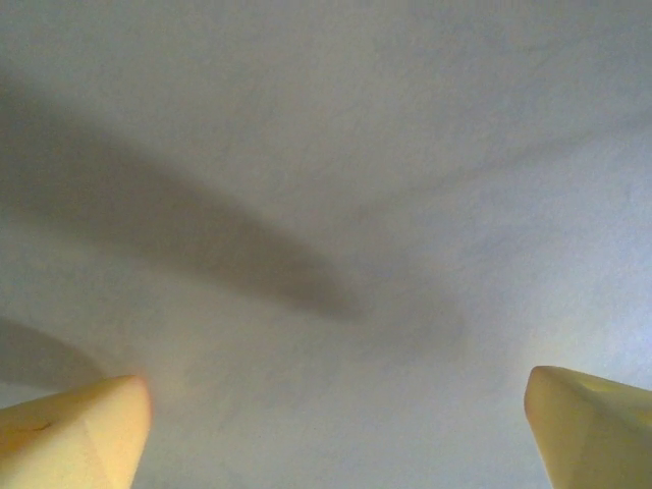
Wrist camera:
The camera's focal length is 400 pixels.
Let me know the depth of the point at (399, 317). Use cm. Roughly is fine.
9 cm
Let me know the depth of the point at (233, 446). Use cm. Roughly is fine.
10 cm
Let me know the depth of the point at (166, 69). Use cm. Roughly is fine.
7 cm
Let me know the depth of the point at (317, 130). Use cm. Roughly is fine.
8 cm
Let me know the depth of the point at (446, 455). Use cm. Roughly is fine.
11 cm
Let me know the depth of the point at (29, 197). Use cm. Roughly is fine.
8 cm
